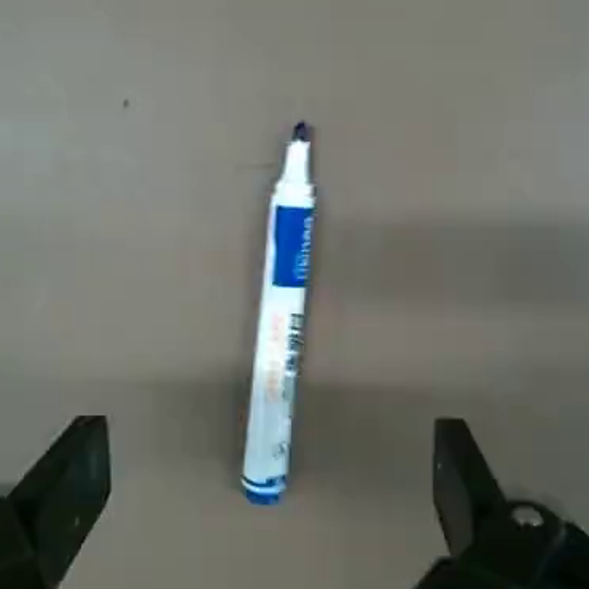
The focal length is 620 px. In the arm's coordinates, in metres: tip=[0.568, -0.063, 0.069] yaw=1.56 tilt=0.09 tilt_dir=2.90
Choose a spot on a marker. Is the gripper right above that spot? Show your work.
Marker: at (280, 322)
Going straight down, the gripper lands at: (282, 369)
Error right in the picture: about -0.001 m
Error up in the picture: about 0.016 m
Picture right, in the arm's axes = (cos(yaw), sin(yaw)) = (cos(1.56), sin(1.56)) = (0.011, 1.000)
Picture up, in the arm's axes = (-sin(yaw), cos(yaw)) = (-1.000, 0.011)
Move = error right * picture right + error up * picture up = -0.001 * (0.011, 1.000) + 0.016 * (-1.000, 0.011) = (-0.016, -0.001) m
Goal = tip + move = (0.568, -0.063) + (-0.016, -0.001) = (0.552, -0.064) m
Distance to move = sqrt((-0.016)^2 + (-0.001)^2) = 0.016 m
Lined up (within 0.02 m)? 0.016 < 0.02, so yes
